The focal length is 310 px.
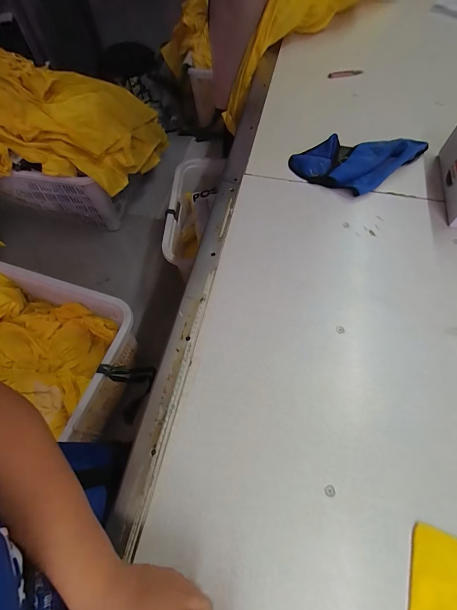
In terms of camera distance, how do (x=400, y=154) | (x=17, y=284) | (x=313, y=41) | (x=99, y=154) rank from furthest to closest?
(x=99, y=154)
(x=17, y=284)
(x=313, y=41)
(x=400, y=154)

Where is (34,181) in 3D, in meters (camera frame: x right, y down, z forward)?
(-0.870, -0.551, 1.372)

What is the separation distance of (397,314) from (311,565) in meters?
0.406

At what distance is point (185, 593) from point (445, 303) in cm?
59.7

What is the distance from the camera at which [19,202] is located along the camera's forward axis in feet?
5.104

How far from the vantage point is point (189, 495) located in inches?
16.69

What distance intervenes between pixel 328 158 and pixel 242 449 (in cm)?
68.0

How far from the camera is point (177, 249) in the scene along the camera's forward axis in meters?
1.390

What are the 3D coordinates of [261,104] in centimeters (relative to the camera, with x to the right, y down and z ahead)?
(10.1, -61.4, 93.7)

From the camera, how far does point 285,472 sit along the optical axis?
438 mm

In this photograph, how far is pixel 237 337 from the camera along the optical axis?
0.535 metres

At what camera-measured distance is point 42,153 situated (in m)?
1.233

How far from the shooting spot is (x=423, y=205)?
2.249ft

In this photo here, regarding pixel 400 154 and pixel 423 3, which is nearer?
pixel 400 154

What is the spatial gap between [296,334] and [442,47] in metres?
1.502

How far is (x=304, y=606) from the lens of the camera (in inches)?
14.71

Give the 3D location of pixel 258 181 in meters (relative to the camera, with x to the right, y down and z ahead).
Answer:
(0.073, -0.298, 0.741)

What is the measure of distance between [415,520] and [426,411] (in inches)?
5.88

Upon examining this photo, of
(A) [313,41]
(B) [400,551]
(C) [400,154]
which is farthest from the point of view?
(A) [313,41]

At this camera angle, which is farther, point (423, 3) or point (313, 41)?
point (423, 3)

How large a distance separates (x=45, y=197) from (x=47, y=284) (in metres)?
0.591

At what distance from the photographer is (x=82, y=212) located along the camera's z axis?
1.544 m

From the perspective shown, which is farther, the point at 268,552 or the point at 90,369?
the point at 90,369
